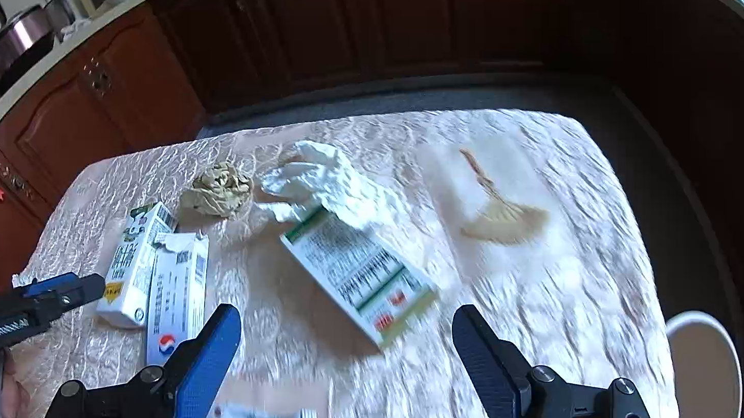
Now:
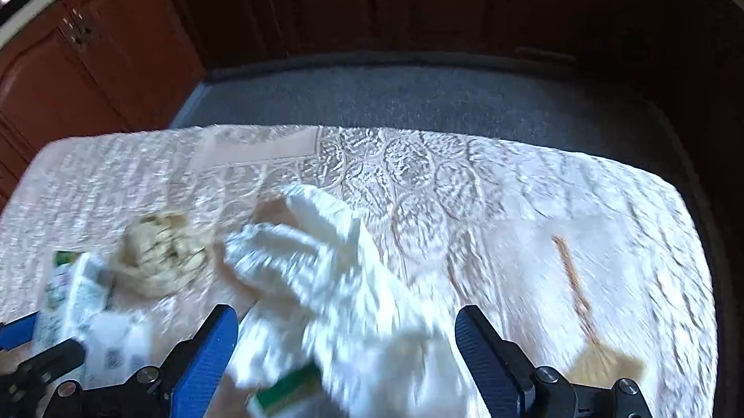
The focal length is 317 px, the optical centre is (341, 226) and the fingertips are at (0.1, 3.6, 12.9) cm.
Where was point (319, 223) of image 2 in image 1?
[317, 155]
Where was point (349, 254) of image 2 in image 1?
[334, 162]
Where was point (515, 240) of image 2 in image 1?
[434, 155]
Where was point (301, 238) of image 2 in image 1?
[307, 164]
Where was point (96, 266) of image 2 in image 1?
[166, 212]
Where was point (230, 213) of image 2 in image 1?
[261, 169]
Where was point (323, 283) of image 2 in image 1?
[320, 177]
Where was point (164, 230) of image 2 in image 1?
[224, 170]
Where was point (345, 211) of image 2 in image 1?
[330, 148]
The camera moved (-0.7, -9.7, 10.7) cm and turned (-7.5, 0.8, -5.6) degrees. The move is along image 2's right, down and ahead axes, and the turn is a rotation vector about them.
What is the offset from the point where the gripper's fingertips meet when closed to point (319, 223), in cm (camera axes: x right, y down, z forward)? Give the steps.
In image 1: (317, 155)
Lens distortion: small
With the camera's turn undone = (317, 155) rotated by (7.5, -0.8, 5.6) degrees = (321, 107)
Disparity in y = 107 - 223 = -116 px
Pixels from centre = 107 - 226 = -119 px
Depth = (focal length · move down - pixels from centre · move ahead) / disparity = (317 · (-9.7) - (-119) · 10.7) / (-116) = (-3074.9 - (-1273.3)) / (-116) = -1801.6 / (-116) = 15.5 cm
Right of the camera = (x - centre x) · depth / focal length = (319 - 341) · 15.5 / 317 = -1.1 cm
Down from the camera = (y - centre y) · depth / focal length = (223 - 226) · 15.5 / 317 = -0.1 cm
Offset = (right, down, depth) - fingertips = (-1.1, -0.1, 15.5) - (0.1, 3.6, 12.9) = (-1.2, -3.7, 2.6) cm
Between the fingers? no
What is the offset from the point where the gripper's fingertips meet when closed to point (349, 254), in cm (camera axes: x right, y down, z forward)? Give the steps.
In image 1: (334, 162)
Lens distortion: small
With the camera's turn undone = (334, 162) rotated by (7.5, -0.8, 5.6) degrees = (338, 117)
Disparity in y = 117 - 254 = -137 px
Pixels from centre = 117 - 226 = -109 px
Depth = (focal length · move down - pixels from centre · move ahead) / disparity = (317 · (-9.7) - (-109) · 10.7) / (-137) = (-3074.9 - (-1166.3)) / (-137) = -1908.6 / (-137) = 13.9 cm
Right of the camera = (x - centre x) · depth / focal length = (349 - 341) · 13.9 / 317 = 0.4 cm
Down from the camera = (y - centre y) · depth / focal length = (254 - 226) · 13.9 / 317 = 1.2 cm
Offset = (right, down, depth) - fingertips = (0.4, 1.2, 13.9) - (0.1, 3.6, 12.9) = (0.3, -2.4, 1.0) cm
Between the fingers? no
